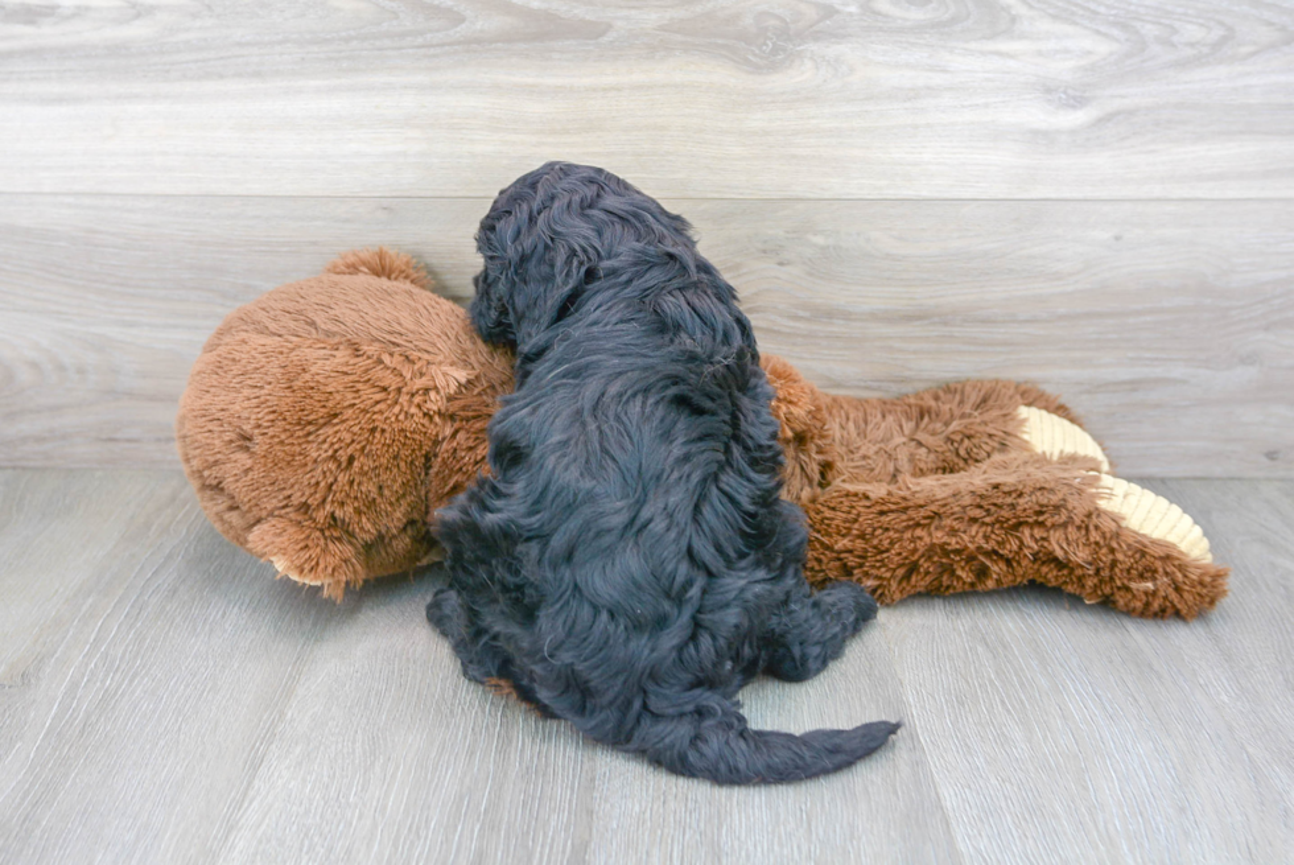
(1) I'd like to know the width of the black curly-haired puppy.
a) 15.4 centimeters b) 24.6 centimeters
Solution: a
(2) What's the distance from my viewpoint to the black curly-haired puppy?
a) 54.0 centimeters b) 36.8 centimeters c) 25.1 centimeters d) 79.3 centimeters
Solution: a
